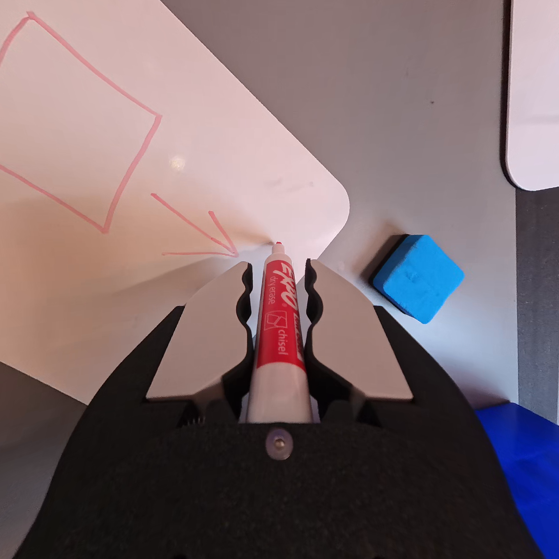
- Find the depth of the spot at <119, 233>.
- Around 14.7 cm.
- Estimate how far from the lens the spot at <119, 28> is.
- I'd say 12.9 cm.
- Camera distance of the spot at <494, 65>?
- That's 16.8 cm.
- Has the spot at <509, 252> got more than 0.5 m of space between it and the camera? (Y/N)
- N
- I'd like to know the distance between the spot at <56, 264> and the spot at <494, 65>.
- roughly 32.5 cm
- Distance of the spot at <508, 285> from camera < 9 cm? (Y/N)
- N
